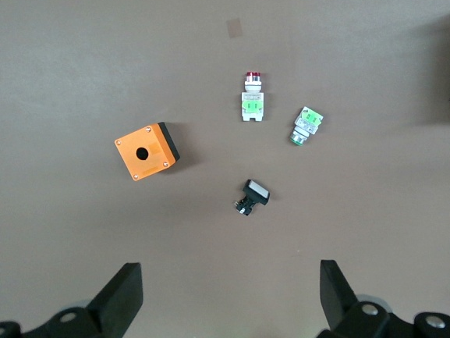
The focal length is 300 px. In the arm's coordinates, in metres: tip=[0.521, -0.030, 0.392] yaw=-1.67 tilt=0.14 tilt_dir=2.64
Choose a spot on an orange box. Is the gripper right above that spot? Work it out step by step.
Orange box: pixel (148, 151)
Spot straight below the gripper: (258, 139)
Offset right in the picture: about -0.181 m
Offset up in the picture: about -0.005 m
Picture right, in the arm's axes = (cos(yaw), sin(yaw)) = (cos(-1.67), sin(-1.67)) = (-0.099, -0.995)
Picture up, in the arm's axes = (-sin(yaw), cos(yaw)) = (0.995, -0.099)
Move = offset right * picture right + offset up * picture up = -0.181 * (-0.099, -0.995) + (-0.005) * (0.995, -0.099) = (0.013, 0.181) m
New position = tip + move = (0.521, -0.030) + (0.013, 0.181) = (0.534, 0.151) m
Distance to move = sqrt(0.013^2 + 0.181^2) = 0.181 m
Lined up (within 0.02 m)? 0.181 >= 0.02, so no
